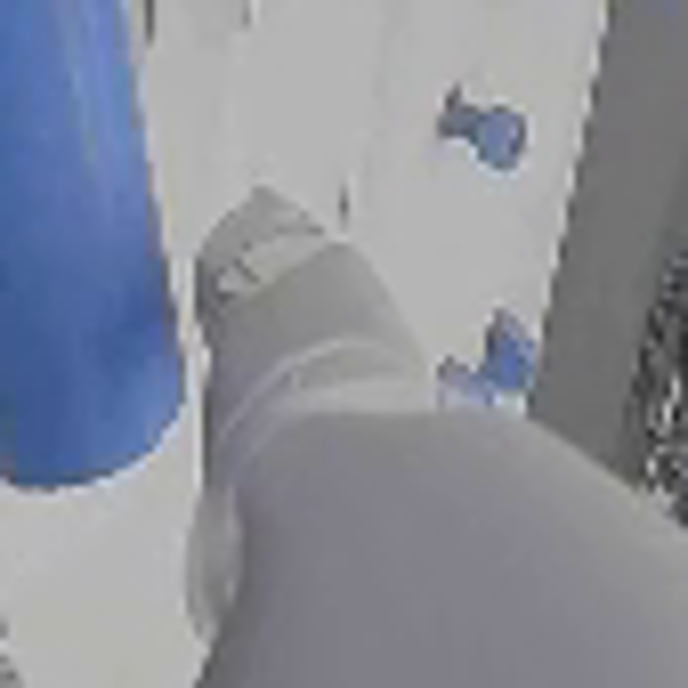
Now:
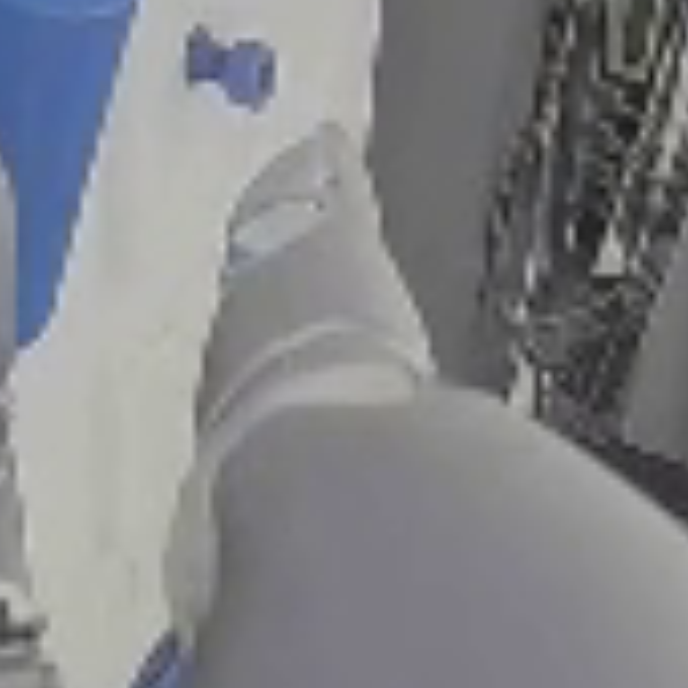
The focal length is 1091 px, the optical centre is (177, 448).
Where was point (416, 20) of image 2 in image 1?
[613, 119]
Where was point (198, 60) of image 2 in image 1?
[453, 118]
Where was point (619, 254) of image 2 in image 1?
out of view
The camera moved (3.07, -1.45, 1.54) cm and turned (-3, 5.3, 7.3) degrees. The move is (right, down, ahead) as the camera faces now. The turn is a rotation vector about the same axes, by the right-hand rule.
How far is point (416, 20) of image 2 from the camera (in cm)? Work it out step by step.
Same point in image 1: (613, 119)
Lens distortion: too large to triangulate
Depth ≈ 40.7 cm
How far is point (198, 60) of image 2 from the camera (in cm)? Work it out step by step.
Same point in image 1: (453, 118)
Lens distortion: too large to triangulate
Depth ≈ 25.1 cm
